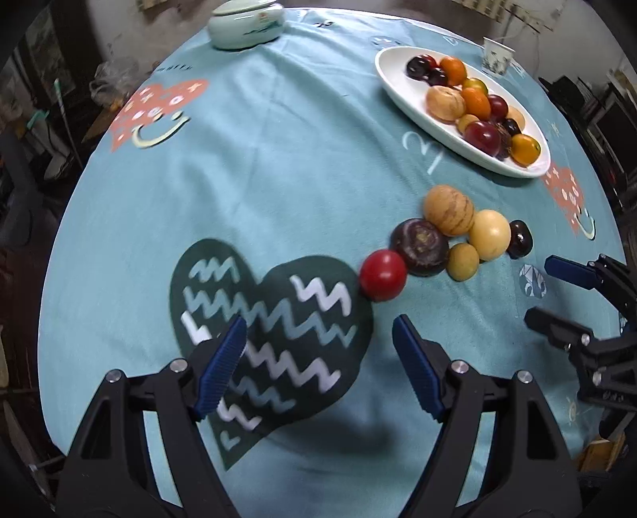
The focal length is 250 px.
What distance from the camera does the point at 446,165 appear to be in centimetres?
19.5

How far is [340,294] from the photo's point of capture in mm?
154

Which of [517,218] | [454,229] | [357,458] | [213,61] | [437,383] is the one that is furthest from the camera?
[213,61]

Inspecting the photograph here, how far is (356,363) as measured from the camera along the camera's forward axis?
136mm

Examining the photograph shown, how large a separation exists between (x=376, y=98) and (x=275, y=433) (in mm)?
316

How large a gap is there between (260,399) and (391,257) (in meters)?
0.119

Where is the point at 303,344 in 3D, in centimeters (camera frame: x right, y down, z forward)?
(-0.8, 5.2, 13.2)

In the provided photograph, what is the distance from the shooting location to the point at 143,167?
184mm

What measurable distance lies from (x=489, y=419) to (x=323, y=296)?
0.166m

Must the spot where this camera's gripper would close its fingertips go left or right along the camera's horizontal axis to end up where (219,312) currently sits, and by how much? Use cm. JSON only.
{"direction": "left", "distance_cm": 6.3}

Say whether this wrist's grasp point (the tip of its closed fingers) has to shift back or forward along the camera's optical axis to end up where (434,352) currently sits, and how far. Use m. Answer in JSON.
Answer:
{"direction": "back", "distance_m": 0.047}

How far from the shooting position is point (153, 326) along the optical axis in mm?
139

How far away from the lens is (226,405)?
125 millimetres

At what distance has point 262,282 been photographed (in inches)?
5.62

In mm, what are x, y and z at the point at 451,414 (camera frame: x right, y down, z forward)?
(39, 47, 51)

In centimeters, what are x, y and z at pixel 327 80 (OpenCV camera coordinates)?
(1.0, -20.3, 23.7)

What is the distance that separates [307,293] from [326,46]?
369 mm

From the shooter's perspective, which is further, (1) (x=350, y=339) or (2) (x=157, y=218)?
(2) (x=157, y=218)

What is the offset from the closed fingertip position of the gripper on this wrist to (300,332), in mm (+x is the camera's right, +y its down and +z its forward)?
(-10, 10, 3)

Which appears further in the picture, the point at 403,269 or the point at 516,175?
the point at 516,175

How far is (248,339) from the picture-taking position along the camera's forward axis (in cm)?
13.9

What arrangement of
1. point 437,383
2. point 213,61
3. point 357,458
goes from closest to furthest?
point 437,383 < point 357,458 < point 213,61

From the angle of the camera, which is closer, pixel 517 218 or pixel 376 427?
pixel 376 427

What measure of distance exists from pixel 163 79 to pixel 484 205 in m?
0.443

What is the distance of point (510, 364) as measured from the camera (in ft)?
0.442

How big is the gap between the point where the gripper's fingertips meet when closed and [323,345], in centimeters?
1.9

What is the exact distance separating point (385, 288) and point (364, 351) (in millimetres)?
41
